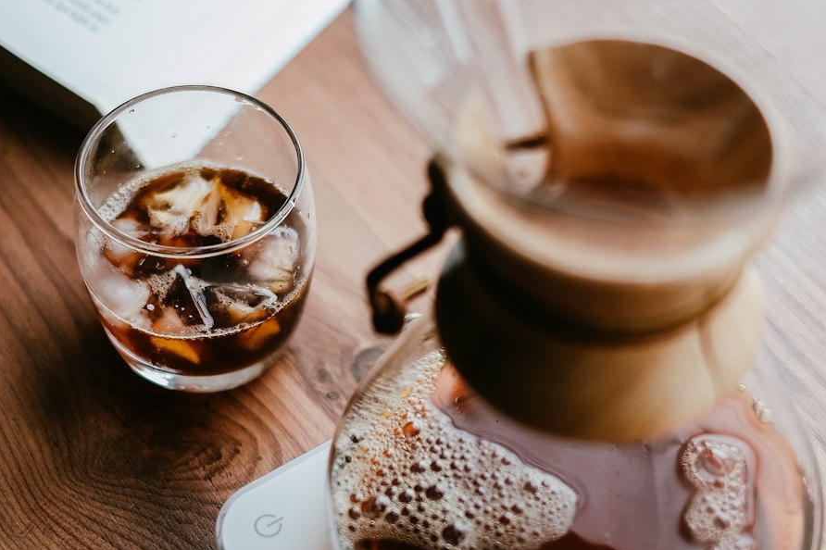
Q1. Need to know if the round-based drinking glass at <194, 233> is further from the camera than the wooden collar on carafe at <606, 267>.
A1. yep

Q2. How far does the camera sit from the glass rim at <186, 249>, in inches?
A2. 23.7 inches

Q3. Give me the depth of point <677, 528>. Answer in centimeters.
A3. 56.6 centimeters

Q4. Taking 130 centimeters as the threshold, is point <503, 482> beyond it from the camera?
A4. nope

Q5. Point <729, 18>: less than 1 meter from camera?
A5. yep

